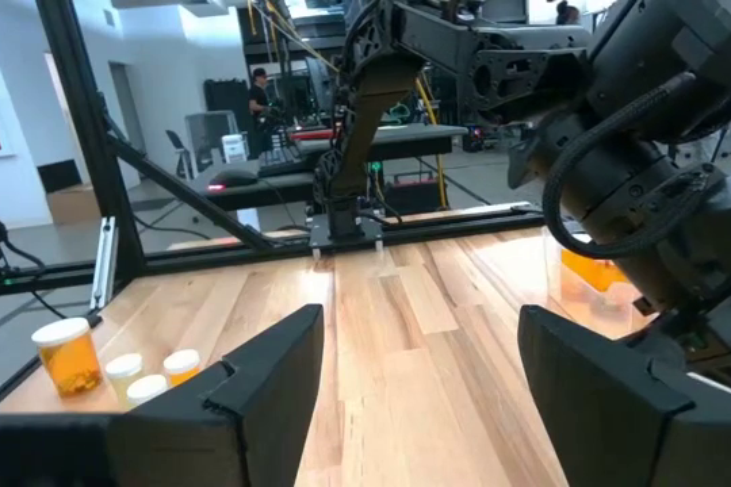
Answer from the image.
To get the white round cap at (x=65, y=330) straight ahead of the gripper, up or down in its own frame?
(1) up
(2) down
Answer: (2)
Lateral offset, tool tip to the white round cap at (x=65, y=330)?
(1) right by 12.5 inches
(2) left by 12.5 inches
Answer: (2)
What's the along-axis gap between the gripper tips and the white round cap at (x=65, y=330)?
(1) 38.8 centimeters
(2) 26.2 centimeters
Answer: (2)
